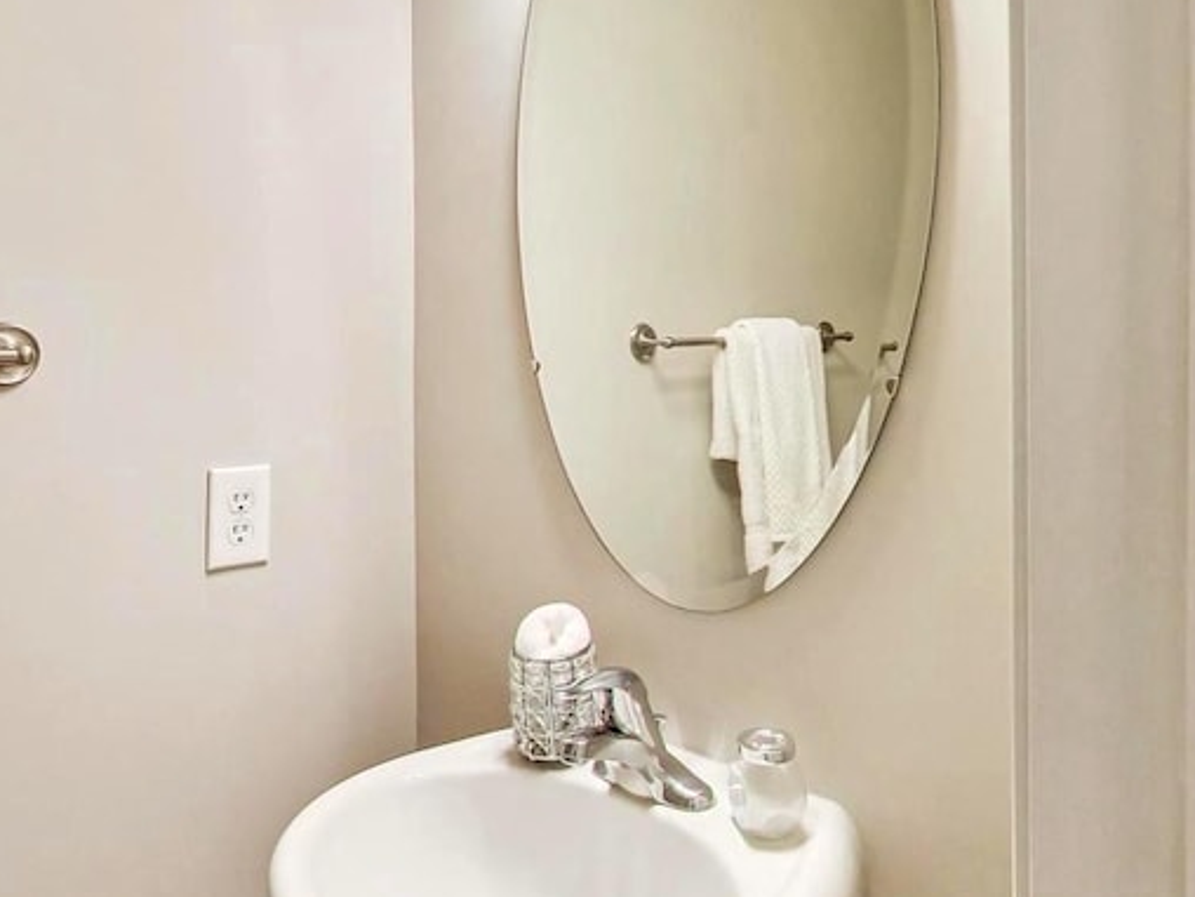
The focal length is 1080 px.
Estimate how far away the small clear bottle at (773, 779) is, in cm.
98.9
